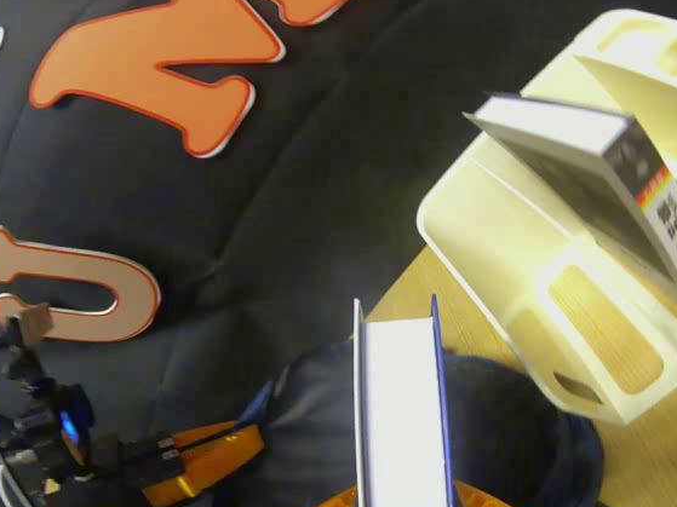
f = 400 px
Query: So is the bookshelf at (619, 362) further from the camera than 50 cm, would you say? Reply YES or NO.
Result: NO
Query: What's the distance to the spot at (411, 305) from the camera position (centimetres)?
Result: 61.0 cm
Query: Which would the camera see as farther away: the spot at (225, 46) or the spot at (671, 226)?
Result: the spot at (225, 46)
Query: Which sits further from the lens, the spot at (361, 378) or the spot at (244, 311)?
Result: the spot at (244, 311)
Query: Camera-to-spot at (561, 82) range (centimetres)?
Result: 28.8 cm
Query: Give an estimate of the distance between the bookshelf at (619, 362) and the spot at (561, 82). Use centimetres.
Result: 31.5 cm
